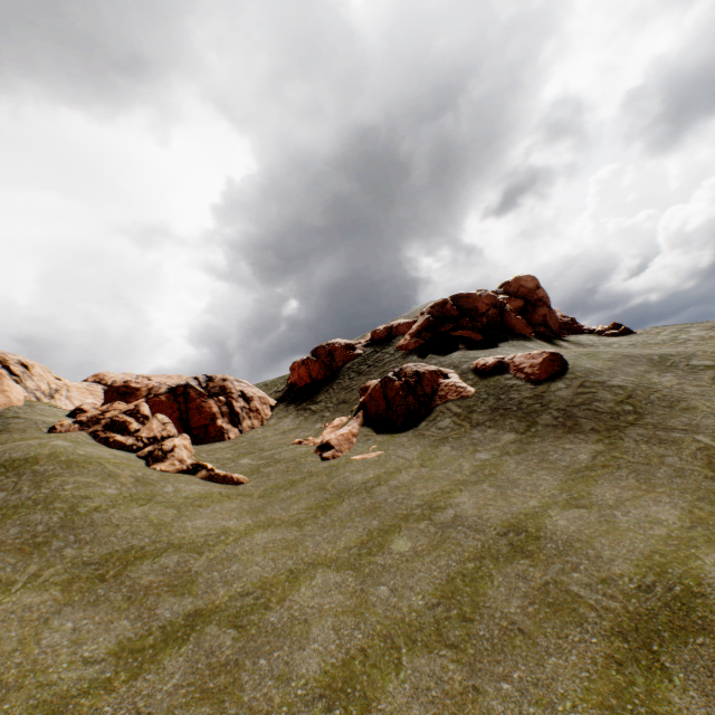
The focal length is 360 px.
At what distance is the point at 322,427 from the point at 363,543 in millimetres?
14063

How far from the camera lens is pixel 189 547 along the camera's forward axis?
10.6 meters

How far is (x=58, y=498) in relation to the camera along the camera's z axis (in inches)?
472

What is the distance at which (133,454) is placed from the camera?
18109 mm

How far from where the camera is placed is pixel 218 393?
28469mm

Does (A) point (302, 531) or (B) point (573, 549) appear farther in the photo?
(A) point (302, 531)

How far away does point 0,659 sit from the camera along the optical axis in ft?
22.7

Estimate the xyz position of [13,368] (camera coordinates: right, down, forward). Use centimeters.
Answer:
(-4129, 128, 4297)

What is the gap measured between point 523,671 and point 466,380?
16.6 metres

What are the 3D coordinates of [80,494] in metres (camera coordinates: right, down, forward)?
(-9.66, 4.78, 12.49)

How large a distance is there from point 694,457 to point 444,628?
10.5 m

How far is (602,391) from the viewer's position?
16.7m

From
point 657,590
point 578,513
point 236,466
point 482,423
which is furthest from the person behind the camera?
point 236,466

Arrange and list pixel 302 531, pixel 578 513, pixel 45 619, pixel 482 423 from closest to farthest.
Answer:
pixel 45 619 < pixel 578 513 < pixel 302 531 < pixel 482 423

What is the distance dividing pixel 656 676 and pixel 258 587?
797 cm

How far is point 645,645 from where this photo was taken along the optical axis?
622 cm

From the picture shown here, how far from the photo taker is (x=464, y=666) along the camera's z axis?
255 inches

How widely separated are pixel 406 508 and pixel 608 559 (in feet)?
18.9

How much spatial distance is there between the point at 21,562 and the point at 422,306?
3399cm

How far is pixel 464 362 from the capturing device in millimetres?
23812

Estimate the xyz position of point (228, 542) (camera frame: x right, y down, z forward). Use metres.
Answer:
(-3.93, 5.63, 10.88)

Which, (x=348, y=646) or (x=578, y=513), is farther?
(x=578, y=513)

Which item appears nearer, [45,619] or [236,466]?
[45,619]
